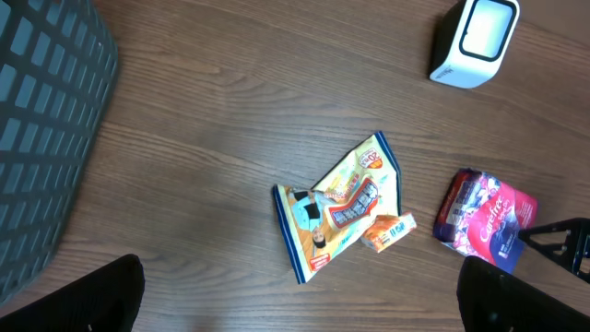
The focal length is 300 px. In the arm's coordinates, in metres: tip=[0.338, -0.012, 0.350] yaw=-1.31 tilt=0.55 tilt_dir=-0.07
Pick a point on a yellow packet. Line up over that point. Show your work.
Yellow packet: at (326, 213)
Spot straight below the gripper: (248, 202)
Gap right in the image ~ 0.106 m
Gap up in the image ~ -0.013 m
Image right, in the arm's axes = (cos(yaw), sin(yaw)) = (cos(-1.31), sin(-1.31)) = (0.258, -0.966)
Image up, in the arm's axes = (-sin(yaw), cos(yaw)) = (0.966, 0.258)
Move = gap right * image right + gap up * image up = 0.106 * (0.258, -0.966) + (-0.013) * (0.966, 0.258) = (0.015, -0.106) m
New position = tip + move = (0.338, -0.012) + (0.015, -0.106) = (0.353, -0.118) m
Length of the move = sqrt(0.015**2 + (-0.106)**2) = 0.107 m
Lined up before the move (within 0.02 m)? 0.107 >= 0.02, so no
